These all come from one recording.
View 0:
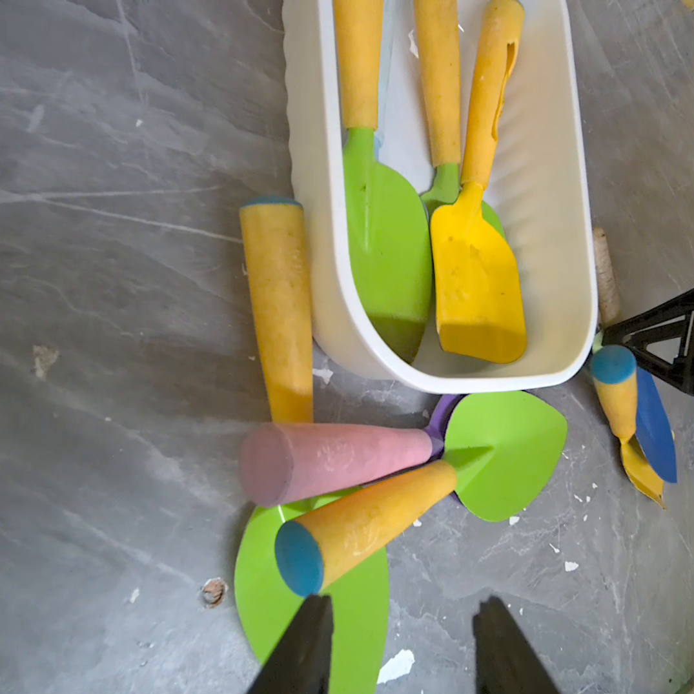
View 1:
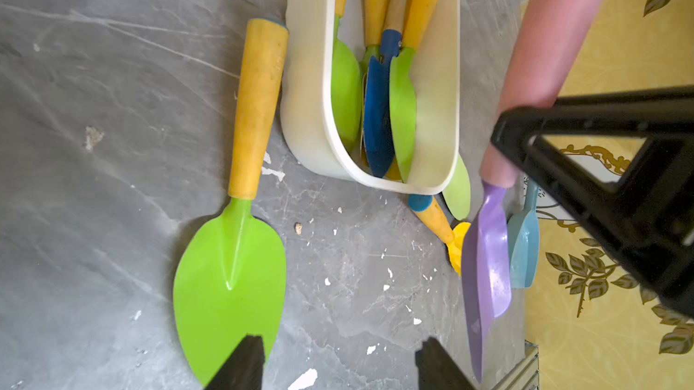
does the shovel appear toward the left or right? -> left
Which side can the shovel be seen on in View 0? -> right
